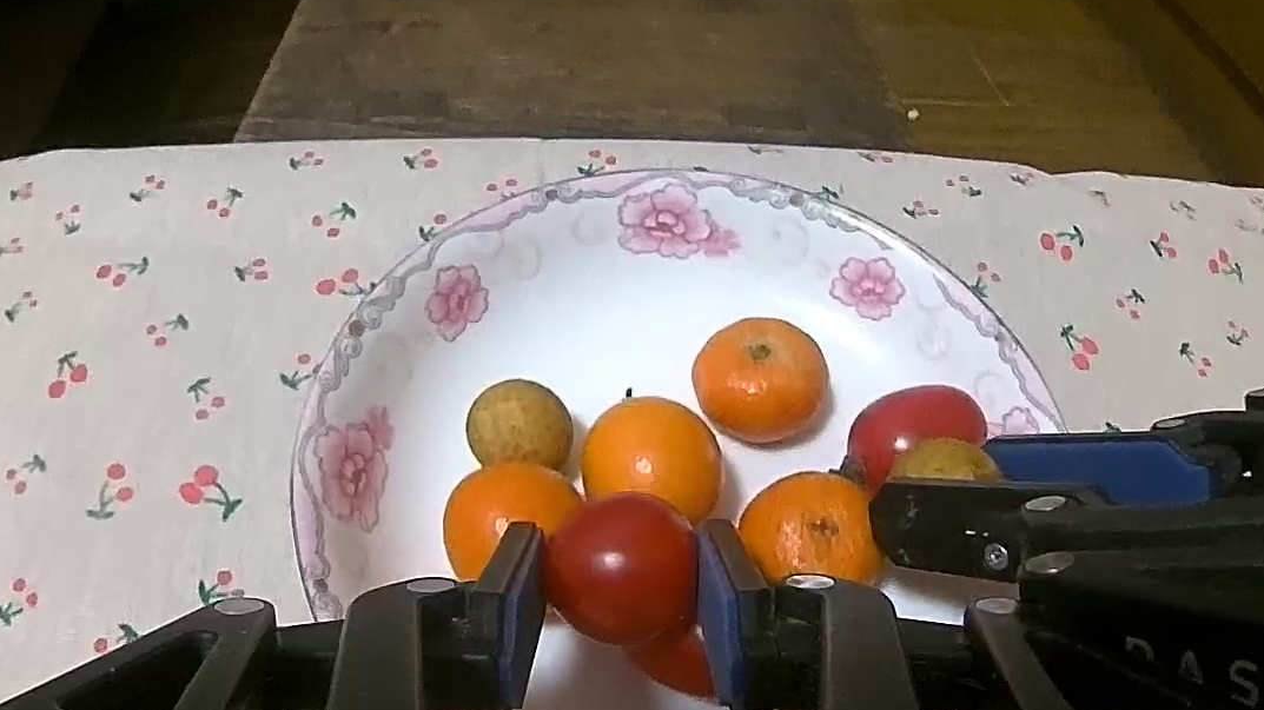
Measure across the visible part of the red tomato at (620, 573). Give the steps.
True size ≈ 2.6 cm
Endpoints: (620, 493), (620, 647)
Apparent size = 647 - 493 = 154 px
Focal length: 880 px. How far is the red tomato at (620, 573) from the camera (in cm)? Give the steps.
Distance = focal length × true size / apparent size = 880 × 2.6 / 154 = 14.9 cm
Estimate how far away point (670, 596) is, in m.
0.14
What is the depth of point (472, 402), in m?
0.23
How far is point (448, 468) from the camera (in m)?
0.22
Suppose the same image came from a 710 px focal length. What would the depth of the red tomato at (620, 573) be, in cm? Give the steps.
Distance = focal length × true size / apparent size = 710 × 2.6 / 154 = 12.0 cm
